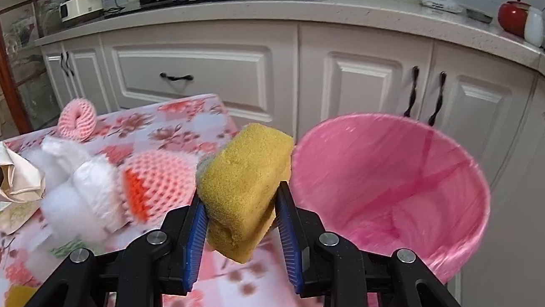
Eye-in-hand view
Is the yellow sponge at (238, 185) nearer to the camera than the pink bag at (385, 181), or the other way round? yellow sponge
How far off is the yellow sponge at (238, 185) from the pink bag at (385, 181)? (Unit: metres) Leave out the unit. 0.35
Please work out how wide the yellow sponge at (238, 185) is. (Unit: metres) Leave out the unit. 0.03
